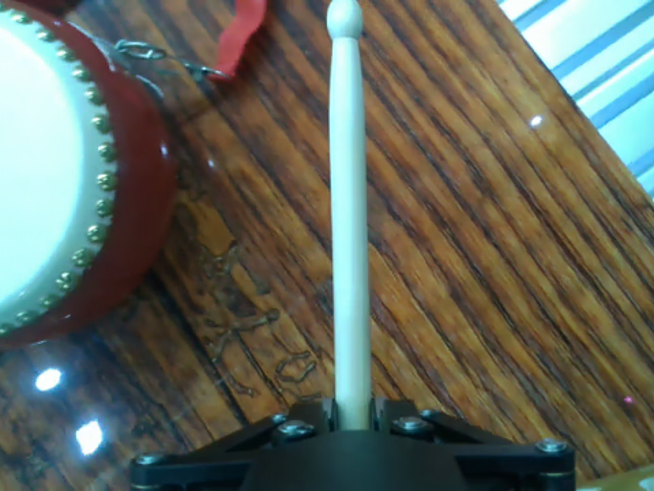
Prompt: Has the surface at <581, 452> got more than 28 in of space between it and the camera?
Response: No

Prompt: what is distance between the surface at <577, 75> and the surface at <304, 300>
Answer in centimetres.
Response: 22.9 cm

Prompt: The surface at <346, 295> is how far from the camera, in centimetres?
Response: 16.2 cm

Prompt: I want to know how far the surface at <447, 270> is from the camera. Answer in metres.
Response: 0.398 m

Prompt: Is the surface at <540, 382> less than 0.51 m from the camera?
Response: Yes

